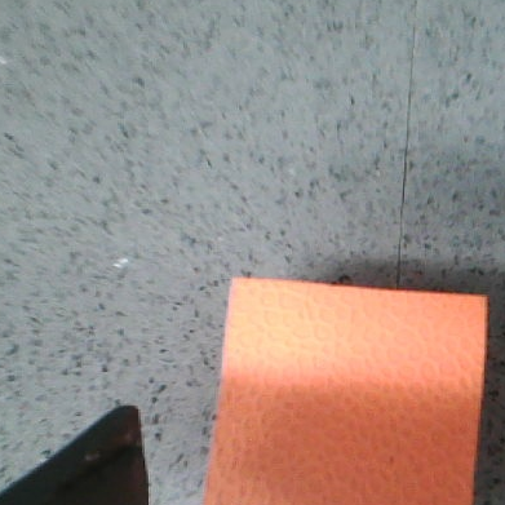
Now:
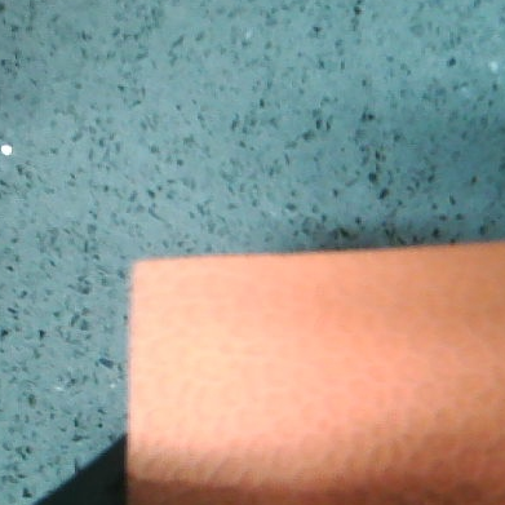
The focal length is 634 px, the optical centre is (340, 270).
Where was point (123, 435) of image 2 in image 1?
on the gripper
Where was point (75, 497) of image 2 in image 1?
on the gripper
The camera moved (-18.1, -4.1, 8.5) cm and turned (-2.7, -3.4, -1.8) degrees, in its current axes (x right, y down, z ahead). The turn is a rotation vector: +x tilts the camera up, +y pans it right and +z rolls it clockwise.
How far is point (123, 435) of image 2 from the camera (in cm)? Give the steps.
Match in image 1: it moves with the camera, so can't triangulate
Estimated depth ≈ 10.0 cm
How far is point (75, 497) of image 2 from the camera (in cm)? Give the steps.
Match in image 1: it moves with the camera, so can't triangulate
Estimated depth ≈ 8.8 cm
